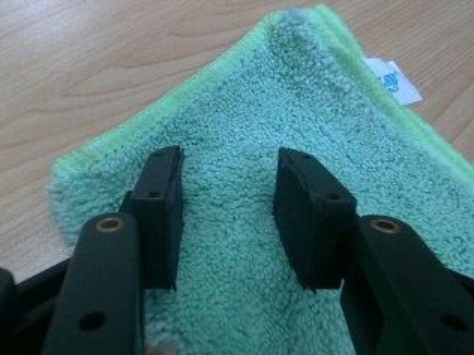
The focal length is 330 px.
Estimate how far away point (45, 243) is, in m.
0.103
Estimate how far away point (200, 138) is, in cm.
10.8
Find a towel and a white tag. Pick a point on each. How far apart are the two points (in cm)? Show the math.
Towel: pixel (288, 93), depth ≈ 12.3 cm
White tag: pixel (386, 71), depth ≈ 14.5 cm
Difference across the image ≈ 5.2 cm
Depth difference = 14.5 - 12.3 = 2.2 cm
Distance = sqrt(difference across the image^2 + depth difference^2) = sqrt(5.2^2 + 2.2^2) = 5.6 cm
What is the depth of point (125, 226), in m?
0.071
